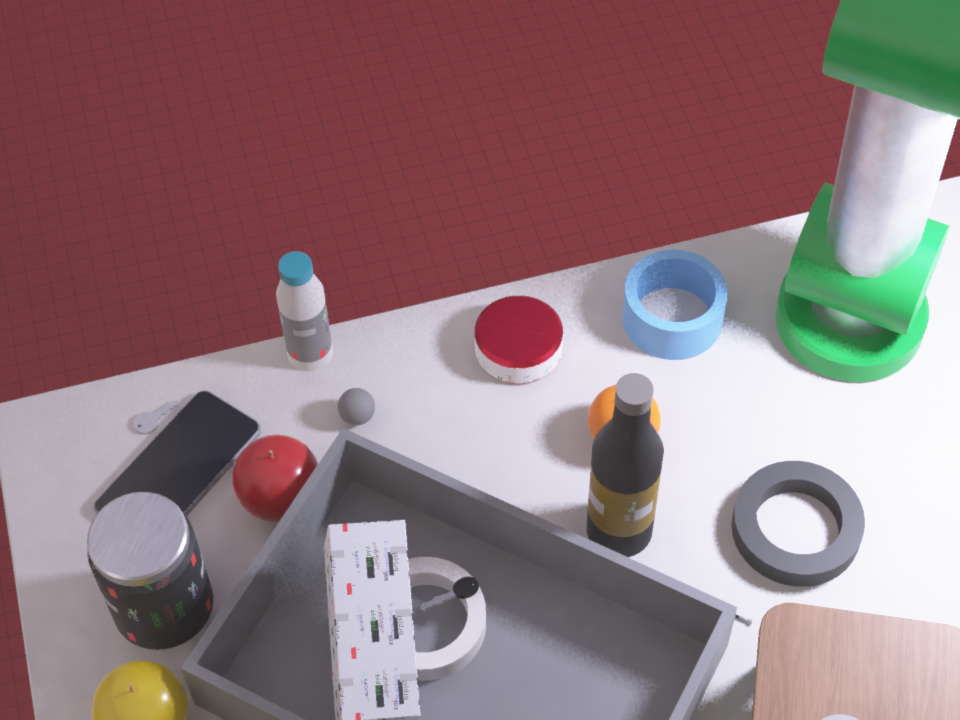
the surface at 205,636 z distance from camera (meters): 1.41
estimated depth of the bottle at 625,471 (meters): 1.41
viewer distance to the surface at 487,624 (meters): 1.50
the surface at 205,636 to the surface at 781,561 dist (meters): 0.50
